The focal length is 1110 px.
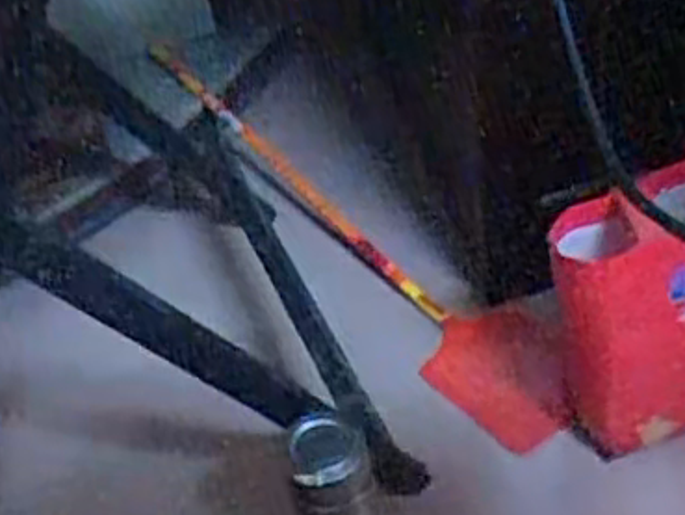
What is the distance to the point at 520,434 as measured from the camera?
1.05 m

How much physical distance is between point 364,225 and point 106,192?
0.33m

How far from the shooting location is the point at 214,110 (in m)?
1.33

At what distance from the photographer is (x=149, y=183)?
129.7cm

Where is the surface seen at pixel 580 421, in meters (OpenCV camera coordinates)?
(0.227, 0.157, 1.055)

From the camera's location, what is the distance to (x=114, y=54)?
110.3 centimetres

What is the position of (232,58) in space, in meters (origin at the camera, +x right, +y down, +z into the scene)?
(-0.110, -0.200, 1.134)

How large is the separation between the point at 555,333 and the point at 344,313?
0.27 m

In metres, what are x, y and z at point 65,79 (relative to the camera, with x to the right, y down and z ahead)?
(-0.274, -0.177, 1.126)

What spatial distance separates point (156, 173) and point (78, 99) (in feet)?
0.49

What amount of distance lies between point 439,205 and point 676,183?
0.903 feet

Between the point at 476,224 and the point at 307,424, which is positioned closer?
the point at 307,424

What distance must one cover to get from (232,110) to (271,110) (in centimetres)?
12.1

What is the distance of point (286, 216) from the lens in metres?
1.24

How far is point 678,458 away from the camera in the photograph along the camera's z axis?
1015 mm

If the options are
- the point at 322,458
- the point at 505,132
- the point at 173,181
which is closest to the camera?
the point at 322,458

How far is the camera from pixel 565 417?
1.06 metres

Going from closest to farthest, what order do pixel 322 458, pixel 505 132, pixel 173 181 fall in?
pixel 322 458 < pixel 505 132 < pixel 173 181

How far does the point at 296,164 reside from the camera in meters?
1.18

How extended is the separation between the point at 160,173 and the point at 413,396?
1.361 feet

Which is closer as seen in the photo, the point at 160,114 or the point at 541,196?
the point at 541,196

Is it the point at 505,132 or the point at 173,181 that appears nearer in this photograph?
the point at 505,132

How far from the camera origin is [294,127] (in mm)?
1133
